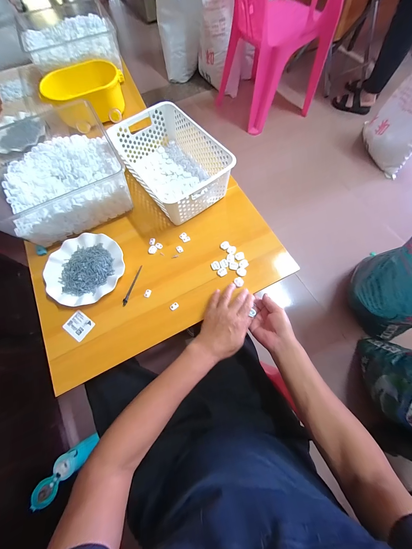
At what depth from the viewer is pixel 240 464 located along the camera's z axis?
0.310 metres

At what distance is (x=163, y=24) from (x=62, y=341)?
211.0cm

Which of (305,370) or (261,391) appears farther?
(261,391)

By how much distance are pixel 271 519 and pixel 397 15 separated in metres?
1.981

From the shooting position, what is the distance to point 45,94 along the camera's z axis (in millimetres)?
620

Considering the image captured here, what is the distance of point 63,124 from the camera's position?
693 mm

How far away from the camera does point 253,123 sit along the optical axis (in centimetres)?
135.4

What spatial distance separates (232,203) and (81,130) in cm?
57.4

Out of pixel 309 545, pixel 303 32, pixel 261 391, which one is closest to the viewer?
pixel 309 545

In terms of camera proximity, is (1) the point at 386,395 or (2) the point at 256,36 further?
(2) the point at 256,36

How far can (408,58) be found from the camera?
1.469m

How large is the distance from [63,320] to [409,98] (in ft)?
5.615

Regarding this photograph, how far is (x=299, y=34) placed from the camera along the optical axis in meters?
1.032

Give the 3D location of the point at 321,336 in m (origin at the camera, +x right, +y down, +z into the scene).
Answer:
(0.558, 0.301, 0.984)

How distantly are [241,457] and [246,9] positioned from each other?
174.7 centimetres

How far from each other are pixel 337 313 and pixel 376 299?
0.269m

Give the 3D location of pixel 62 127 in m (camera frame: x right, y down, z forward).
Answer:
(-0.485, -0.498, 0.692)

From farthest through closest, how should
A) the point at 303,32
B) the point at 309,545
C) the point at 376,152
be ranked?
the point at 376,152
the point at 303,32
the point at 309,545

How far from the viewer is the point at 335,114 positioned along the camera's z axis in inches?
54.78

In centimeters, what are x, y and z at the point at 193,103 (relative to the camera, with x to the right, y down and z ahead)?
(-9.2, -126.1, 150.8)

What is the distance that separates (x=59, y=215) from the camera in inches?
18.17

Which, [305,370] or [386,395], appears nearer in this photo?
[305,370]

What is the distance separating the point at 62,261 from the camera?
19.89 inches
